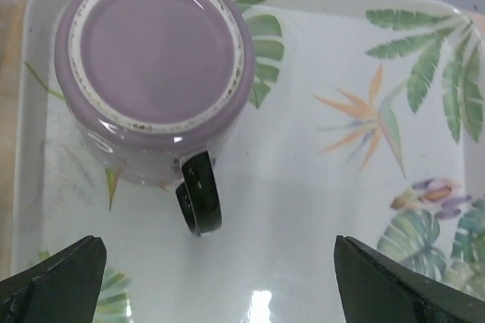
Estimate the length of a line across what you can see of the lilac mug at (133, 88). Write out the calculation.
True size ≈ 7.5 cm
Edges: (55, 71), (240, 113)
Size in the image = √((240 − 55)² + (113 − 71)²) = 190 px
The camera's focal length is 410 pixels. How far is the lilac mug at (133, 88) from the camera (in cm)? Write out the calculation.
Distance = focal length × true size / size in the image = 410 × 7.5 / 190 = 16.2 cm
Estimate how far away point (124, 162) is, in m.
0.192
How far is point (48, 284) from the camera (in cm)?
10.0
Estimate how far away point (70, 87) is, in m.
0.158
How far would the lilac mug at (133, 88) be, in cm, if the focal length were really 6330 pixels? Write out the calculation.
Distance = focal length × true size / size in the image = 6330 × 7.5 / 190 = 249.9 cm
